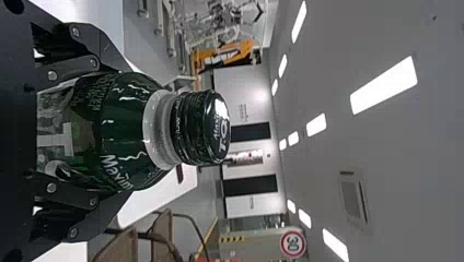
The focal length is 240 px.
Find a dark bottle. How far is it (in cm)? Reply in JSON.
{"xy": [122, 129], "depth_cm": 11.3}
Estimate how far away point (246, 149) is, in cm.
791.9
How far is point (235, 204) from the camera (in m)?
7.760
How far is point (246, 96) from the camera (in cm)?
806.0
